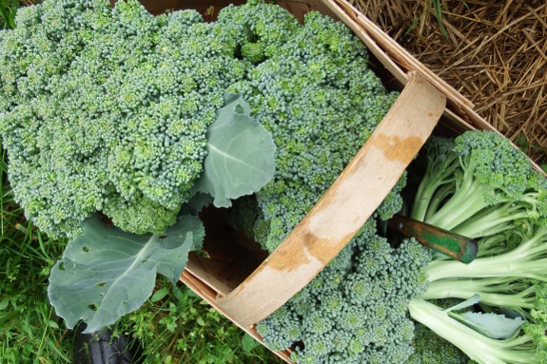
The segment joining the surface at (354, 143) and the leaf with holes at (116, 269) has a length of 11 in.
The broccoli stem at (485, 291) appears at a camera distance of 29 in.
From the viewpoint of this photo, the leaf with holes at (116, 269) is 26 in away.
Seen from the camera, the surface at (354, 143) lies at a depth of 26 in.
